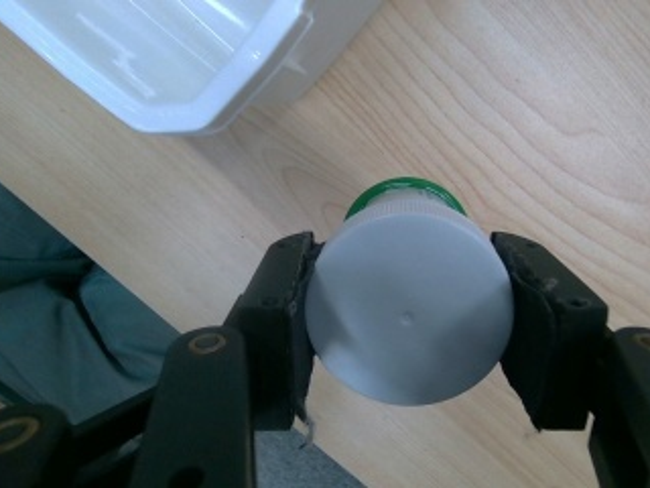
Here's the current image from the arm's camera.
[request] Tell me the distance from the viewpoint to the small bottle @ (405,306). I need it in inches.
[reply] About 3 in
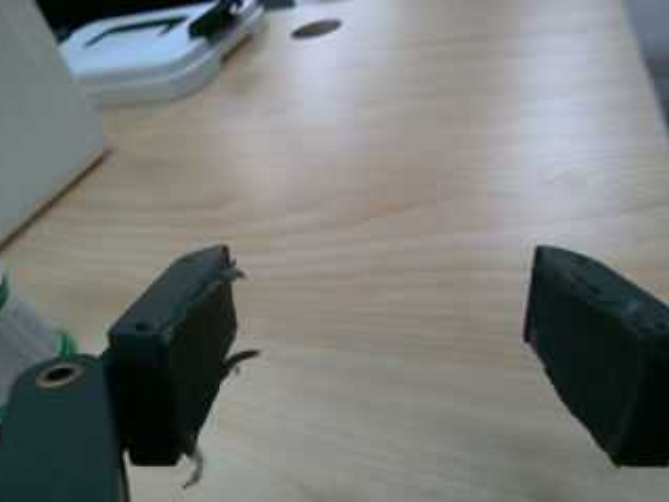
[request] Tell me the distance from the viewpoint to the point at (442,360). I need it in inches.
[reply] About 6 in
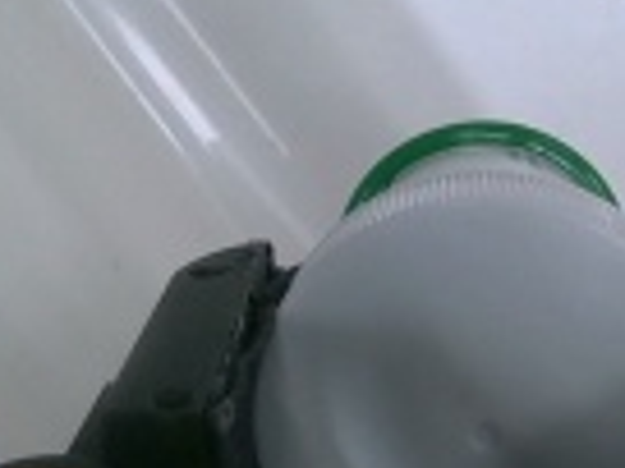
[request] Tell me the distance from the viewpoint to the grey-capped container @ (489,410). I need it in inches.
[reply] About 3 in
